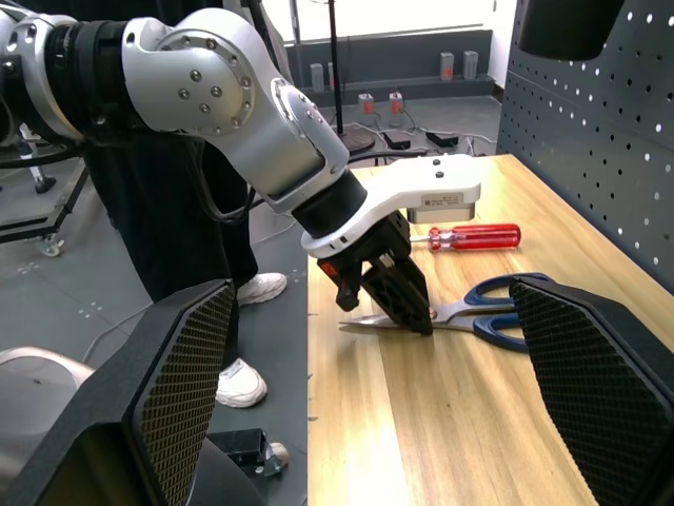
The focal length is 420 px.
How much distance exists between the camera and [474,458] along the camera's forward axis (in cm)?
23.2

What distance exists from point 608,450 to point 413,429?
19.7cm

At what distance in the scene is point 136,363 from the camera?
0.064 m

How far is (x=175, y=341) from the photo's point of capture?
0.069 metres

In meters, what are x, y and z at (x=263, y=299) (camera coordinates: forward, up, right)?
(1.518, -0.169, -0.245)

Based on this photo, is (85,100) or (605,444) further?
(85,100)

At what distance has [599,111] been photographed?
0.373 m

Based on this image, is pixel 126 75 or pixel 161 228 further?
pixel 161 228

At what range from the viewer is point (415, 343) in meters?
0.304

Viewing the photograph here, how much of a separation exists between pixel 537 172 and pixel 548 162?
2.9 centimetres

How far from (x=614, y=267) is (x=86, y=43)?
0.408m

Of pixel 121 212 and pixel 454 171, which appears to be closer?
pixel 454 171

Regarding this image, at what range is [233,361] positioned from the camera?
1170 millimetres

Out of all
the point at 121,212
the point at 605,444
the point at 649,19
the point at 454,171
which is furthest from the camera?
the point at 121,212

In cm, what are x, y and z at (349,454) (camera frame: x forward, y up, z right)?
(24.3, -11.8, 1.0)

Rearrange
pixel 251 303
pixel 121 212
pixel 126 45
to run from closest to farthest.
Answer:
pixel 126 45, pixel 121 212, pixel 251 303

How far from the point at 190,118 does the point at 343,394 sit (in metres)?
0.194

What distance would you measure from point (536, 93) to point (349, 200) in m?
0.362

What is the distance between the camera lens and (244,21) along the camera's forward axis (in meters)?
0.214

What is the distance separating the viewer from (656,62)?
0.302 meters

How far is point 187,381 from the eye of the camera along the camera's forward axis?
7.3 centimetres

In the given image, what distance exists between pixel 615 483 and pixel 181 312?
7.9 cm

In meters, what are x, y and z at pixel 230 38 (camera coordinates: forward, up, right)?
(0.202, 0.105, -0.049)
